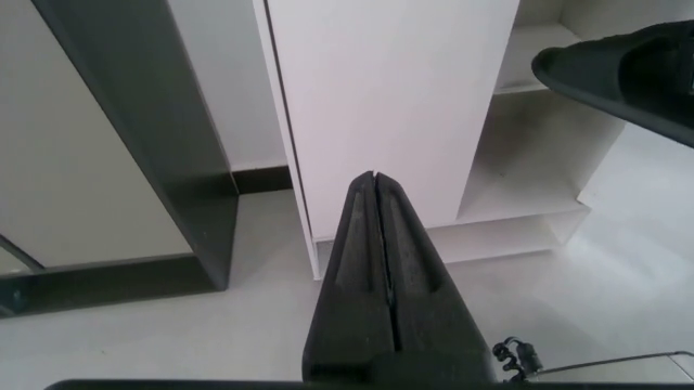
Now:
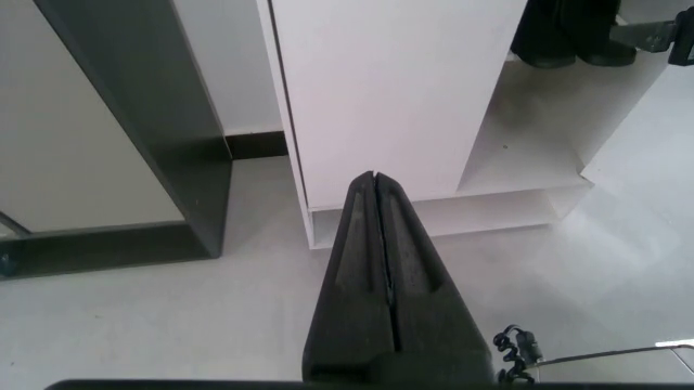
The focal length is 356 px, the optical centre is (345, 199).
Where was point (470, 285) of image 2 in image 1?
[475, 313]
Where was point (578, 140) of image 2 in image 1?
[572, 166]
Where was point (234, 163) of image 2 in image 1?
[241, 197]
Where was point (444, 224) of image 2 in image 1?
[446, 252]
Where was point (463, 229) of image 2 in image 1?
[466, 256]
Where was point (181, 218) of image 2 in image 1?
[189, 249]
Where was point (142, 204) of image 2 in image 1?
[152, 237]
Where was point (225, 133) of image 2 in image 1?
[231, 169]
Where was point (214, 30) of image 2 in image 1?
[222, 74]
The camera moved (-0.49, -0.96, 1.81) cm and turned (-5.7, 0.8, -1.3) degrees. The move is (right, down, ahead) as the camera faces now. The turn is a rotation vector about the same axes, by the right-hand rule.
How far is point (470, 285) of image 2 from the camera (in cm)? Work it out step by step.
Same point in image 1: (475, 313)
Lens distortion: small
Without the rotation = (475, 313) rotated by (5.7, -0.8, 1.3) degrees = (464, 277)
Disparity in y = 277 − 285 = -8 px, too small to triangulate
Estimated depth ≈ 65.3 cm
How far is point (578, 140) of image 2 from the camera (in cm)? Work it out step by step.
Same point in image 1: (572, 166)
Lens distortion: small
Without the rotation = (572, 166) rotated by (5.7, -0.8, 1.3) degrees = (569, 135)
Disparity in x = 569 − 578 = -9 px, too small to triangulate
Estimated depth ≈ 60.3 cm
